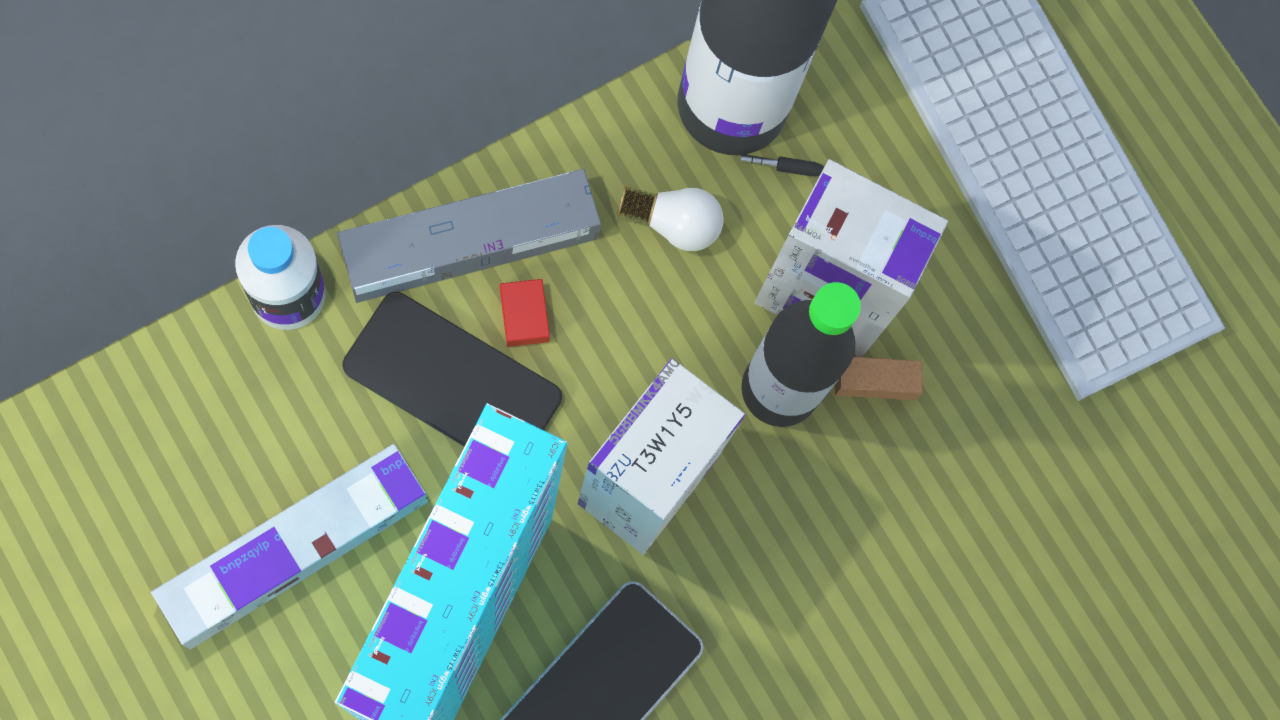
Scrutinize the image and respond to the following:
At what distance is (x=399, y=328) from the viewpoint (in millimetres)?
1347

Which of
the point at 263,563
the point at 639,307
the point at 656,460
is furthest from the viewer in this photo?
the point at 639,307

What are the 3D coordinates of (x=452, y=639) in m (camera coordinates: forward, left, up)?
(1.019, 0.106, -0.157)

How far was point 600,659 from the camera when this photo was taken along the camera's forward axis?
4.263ft

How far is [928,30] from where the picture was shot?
1.433 meters

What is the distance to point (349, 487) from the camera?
1.285 metres

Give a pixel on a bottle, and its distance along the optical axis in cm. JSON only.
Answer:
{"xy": [281, 277], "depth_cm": 125.9}

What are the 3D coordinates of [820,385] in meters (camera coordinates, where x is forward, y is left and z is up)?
(1.231, -0.123, -0.017)

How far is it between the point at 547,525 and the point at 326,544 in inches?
6.19

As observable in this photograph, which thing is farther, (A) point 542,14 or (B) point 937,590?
(A) point 542,14

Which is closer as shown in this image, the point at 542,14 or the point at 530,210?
the point at 530,210

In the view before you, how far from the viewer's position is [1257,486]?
137.8 centimetres

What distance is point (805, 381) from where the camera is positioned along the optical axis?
122.4cm

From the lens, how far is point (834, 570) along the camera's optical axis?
1.337 m

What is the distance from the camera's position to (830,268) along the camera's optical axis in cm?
123.7

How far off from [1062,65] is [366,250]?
22.27 inches

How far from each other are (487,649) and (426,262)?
0.935 ft

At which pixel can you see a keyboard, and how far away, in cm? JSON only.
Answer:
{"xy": [1047, 184], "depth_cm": 141.0}

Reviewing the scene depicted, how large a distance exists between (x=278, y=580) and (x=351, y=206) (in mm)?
905
